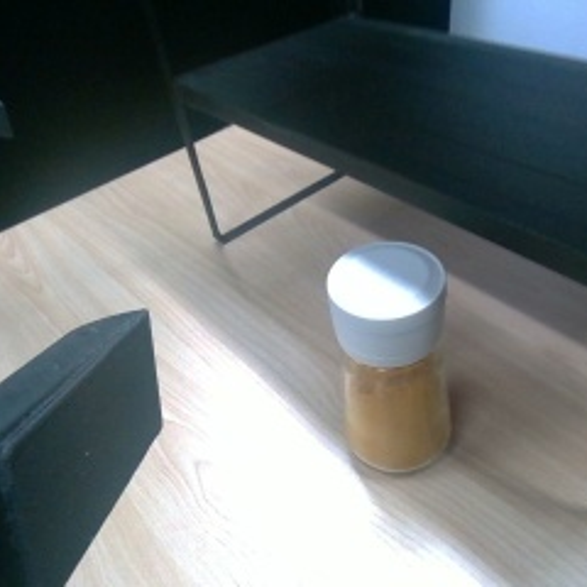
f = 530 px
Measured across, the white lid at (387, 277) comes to 5.9 centimetres.
